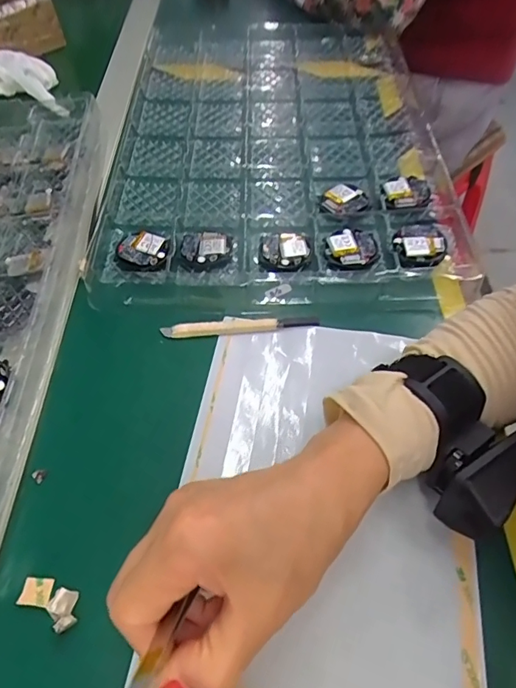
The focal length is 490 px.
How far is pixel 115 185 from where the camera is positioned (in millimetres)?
449

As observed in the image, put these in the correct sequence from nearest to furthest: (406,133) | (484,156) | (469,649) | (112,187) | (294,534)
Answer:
1. (294,534)
2. (469,649)
3. (112,187)
4. (406,133)
5. (484,156)

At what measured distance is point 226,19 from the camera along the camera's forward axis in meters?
0.713

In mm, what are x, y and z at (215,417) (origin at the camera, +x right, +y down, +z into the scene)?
(-28, 48, 316)

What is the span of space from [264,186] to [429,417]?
0.285 m

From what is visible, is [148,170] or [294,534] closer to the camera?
[294,534]

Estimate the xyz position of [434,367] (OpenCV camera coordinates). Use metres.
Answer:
(0.093, 0.012, 0.257)

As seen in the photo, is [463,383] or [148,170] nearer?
[463,383]

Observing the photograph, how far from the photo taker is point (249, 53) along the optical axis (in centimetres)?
58.9

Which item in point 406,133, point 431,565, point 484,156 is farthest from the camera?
point 484,156

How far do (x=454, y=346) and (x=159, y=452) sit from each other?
206mm

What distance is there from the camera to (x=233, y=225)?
42.2 cm

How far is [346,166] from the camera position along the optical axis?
463mm

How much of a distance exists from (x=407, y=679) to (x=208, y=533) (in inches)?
5.39

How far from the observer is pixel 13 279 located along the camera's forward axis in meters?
0.381

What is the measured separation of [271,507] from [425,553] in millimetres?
117

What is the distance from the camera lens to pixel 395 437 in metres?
0.228

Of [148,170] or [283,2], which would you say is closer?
[148,170]

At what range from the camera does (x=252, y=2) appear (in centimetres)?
69.9

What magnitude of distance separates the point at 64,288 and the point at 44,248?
0.177 ft

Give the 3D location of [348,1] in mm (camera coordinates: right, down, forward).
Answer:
(111, -416, 594)

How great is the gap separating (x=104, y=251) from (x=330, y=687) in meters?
0.332

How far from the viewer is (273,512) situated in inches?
7.92
